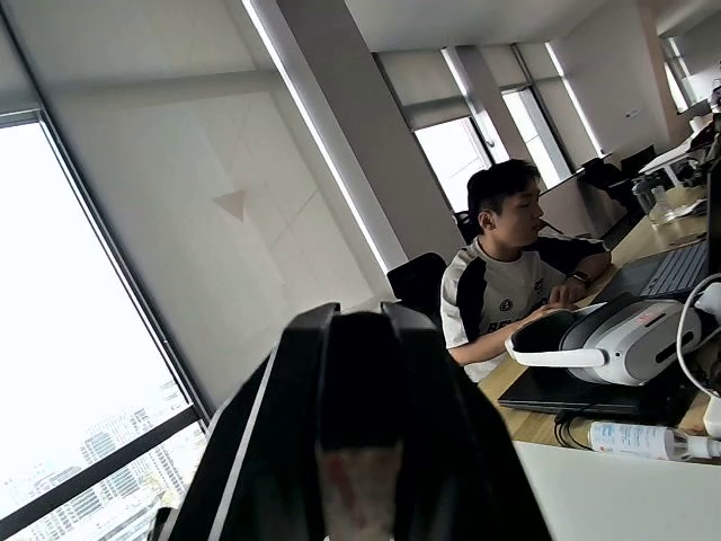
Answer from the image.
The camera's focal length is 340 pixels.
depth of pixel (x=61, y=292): 48 inches
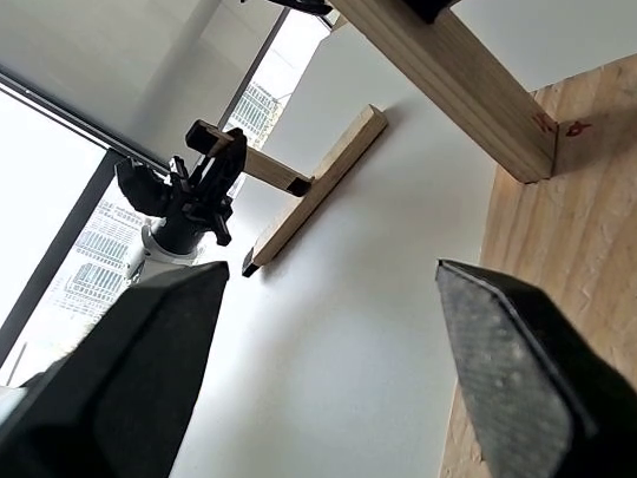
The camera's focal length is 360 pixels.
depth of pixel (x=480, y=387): 3 inches
